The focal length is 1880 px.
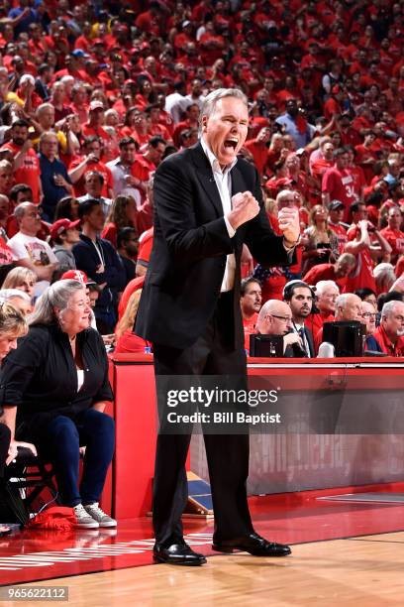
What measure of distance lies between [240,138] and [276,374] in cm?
346

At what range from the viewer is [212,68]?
29.4 meters

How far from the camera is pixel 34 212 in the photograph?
14.3 meters

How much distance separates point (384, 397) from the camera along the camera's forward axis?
10350 millimetres

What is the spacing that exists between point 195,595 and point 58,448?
3078mm

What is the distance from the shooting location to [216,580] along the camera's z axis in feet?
19.7

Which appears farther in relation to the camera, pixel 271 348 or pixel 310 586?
pixel 271 348

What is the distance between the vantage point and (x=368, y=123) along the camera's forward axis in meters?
29.9

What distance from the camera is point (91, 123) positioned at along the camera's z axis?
69.9ft

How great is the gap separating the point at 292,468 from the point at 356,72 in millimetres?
23222

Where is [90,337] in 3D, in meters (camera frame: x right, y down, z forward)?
(-0.55, 0.17, 9.27)

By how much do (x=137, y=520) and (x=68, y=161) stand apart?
421 inches

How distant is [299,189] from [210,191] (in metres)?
15.4

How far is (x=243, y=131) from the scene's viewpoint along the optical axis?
6.60m

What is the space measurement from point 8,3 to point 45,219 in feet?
36.8

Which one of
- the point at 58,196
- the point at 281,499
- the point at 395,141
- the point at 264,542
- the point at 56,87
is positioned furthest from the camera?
the point at 395,141

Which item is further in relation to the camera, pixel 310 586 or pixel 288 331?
pixel 288 331

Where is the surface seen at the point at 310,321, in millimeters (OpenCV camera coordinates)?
(798, 135, 13821)

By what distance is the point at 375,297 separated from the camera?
1627cm

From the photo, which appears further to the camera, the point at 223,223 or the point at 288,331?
the point at 288,331

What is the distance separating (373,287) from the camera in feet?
58.6

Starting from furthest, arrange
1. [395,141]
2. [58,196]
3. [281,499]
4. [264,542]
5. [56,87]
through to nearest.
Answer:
1. [395,141]
2. [56,87]
3. [58,196]
4. [281,499]
5. [264,542]

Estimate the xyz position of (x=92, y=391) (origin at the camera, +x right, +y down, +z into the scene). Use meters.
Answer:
(-0.53, 0.42, 9.08)
